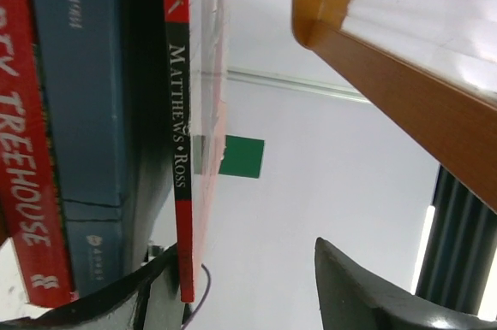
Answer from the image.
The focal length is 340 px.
From which side of the photo should a sideways-moving cover start so that the blue book at (104, 81) stays visible longer than the red book at (8, 103), left or right?
a. left b. right
Answer: a
If columns are counted from the image's right edge, is the red book at (8, 103)'s column number minus the blue book at (104, 81)'s positive or negative?
a. negative b. positive
Answer: b
